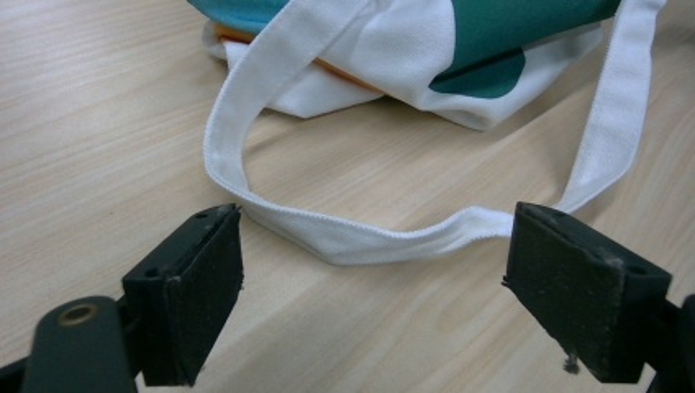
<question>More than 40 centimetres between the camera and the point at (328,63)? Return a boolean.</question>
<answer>False</answer>
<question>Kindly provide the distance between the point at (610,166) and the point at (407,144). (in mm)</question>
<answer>115 millimetres</answer>
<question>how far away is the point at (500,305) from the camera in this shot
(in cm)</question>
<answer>15.5 centimetres</answer>
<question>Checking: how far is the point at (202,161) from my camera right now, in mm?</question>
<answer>172 millimetres</answer>
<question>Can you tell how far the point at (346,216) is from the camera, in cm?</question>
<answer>16.7 centimetres</answer>
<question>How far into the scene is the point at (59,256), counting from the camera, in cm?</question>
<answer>13.5 centimetres</answer>
